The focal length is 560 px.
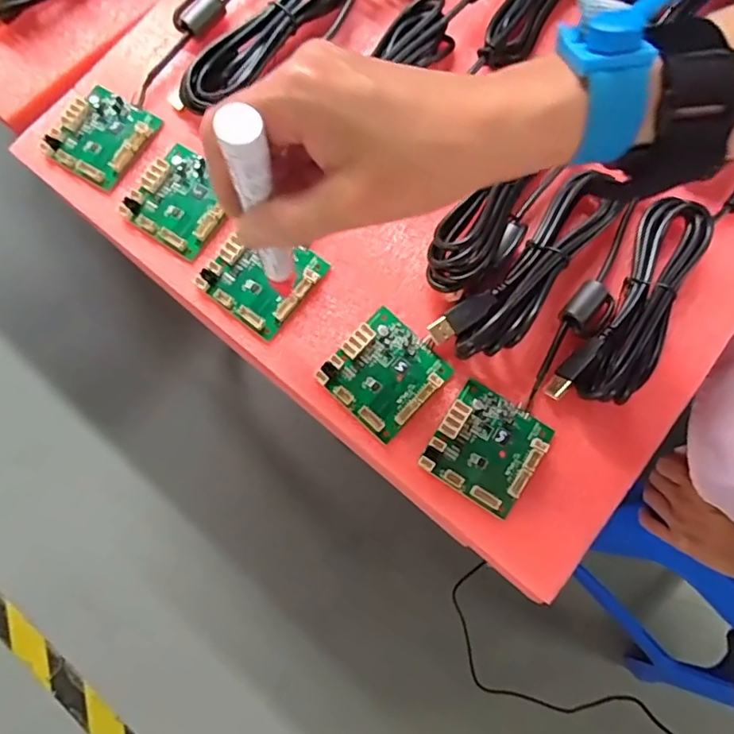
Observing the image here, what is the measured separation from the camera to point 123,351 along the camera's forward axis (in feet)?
3.28

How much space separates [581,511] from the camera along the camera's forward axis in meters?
0.31

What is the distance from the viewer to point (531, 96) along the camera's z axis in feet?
0.60

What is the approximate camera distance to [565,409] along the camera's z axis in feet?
1.09

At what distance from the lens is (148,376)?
99.3 centimetres

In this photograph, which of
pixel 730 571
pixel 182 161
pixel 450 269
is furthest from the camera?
pixel 730 571

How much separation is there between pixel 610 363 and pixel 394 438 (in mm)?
130

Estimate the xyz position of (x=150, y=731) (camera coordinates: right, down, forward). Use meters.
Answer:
(-0.314, 0.528, 0.808)

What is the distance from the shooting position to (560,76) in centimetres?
18.4

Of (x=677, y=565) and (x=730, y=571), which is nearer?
(x=730, y=571)

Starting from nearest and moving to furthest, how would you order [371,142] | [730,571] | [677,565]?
[371,142], [730,571], [677,565]

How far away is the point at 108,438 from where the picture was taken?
35.49 inches

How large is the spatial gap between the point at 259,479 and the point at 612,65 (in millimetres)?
886

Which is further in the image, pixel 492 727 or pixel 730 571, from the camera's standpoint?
pixel 492 727

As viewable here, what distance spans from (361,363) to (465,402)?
64mm

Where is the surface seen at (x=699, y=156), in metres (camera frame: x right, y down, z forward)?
(0.115, -0.072, 0.192)

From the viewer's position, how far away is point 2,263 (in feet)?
3.19

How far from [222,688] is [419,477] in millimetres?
691

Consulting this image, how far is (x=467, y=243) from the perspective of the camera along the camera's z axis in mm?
310

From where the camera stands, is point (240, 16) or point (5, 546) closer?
point (240, 16)

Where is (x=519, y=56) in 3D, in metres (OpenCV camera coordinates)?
(0.098, -0.200, 0.358)

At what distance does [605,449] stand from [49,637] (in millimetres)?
866

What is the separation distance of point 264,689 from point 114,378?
0.56 m
